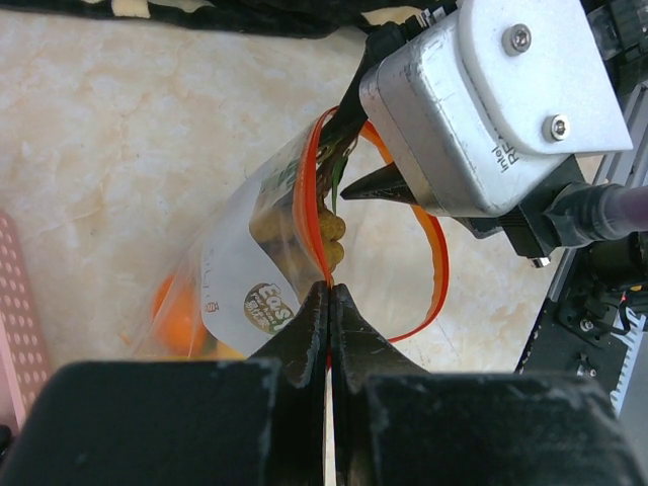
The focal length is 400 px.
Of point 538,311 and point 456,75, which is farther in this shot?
point 538,311

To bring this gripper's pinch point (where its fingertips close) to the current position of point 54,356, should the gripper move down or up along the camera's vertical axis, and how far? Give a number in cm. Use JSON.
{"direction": "down", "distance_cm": 7.8}

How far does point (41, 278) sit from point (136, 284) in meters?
0.079

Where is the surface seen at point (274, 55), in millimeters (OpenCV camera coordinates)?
(-64, -221, 461)

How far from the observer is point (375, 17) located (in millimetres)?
431

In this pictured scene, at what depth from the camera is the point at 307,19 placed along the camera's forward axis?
46.2 centimetres

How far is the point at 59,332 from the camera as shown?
34.1 centimetres

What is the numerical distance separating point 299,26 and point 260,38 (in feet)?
0.156

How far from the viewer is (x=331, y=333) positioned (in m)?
0.101

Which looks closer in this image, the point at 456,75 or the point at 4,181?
the point at 456,75

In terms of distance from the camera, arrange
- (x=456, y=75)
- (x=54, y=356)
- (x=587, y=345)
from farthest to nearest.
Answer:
(x=587, y=345), (x=54, y=356), (x=456, y=75)

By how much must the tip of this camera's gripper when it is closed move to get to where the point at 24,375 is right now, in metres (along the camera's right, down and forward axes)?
(-0.223, 0.077, 0.136)

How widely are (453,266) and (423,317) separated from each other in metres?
0.069

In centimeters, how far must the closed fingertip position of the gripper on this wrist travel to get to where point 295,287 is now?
1.8

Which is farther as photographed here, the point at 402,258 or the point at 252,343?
the point at 402,258

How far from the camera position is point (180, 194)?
1.296 ft

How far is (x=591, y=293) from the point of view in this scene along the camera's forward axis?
1.528 feet

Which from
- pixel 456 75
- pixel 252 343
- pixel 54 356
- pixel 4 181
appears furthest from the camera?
pixel 4 181

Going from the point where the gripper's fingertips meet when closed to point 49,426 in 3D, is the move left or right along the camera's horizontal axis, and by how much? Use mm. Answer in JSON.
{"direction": "left", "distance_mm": 23}

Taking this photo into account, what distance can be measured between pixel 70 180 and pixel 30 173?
34 millimetres

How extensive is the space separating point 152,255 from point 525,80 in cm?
34.8

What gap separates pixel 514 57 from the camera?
0.117 meters

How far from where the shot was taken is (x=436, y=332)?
1.380 ft

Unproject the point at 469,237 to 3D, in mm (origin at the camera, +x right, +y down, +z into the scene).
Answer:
(163, -7, 460)

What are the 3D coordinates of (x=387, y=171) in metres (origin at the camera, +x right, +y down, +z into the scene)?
(0.032, -0.039, 0.216)

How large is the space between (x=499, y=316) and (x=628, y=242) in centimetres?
15.9

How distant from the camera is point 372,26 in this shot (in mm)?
479
